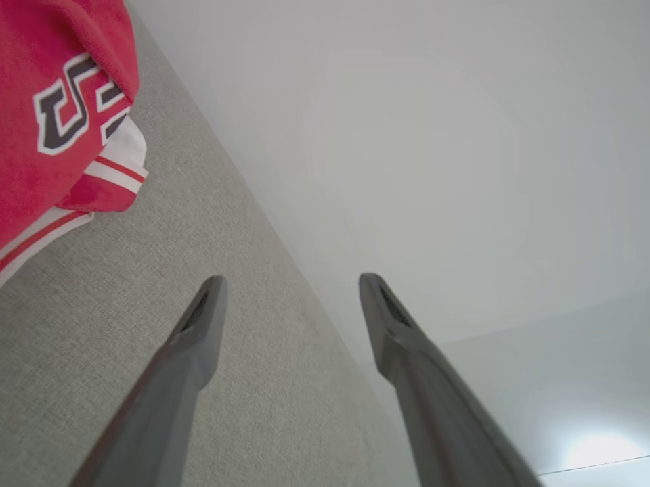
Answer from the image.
Which is the more distant of the point at [101, 274] and the point at [605, 111]?
The point at [605, 111].
If I drew a straight line from the point at [605, 111] to the point at [403, 19], how long would it be in centimeters?
35cm.
From the point at [437, 282], how far is the point at [206, 230] in centimeters?
57cm.
Is the point at [206, 230] out past 52cm from the camera?
No.
Camera-wise, the point at [403, 19] or the point at [437, 282], which is closer?
The point at [403, 19].
closest to cam between the point at [328, 216] and the point at [334, 83]?
The point at [334, 83].
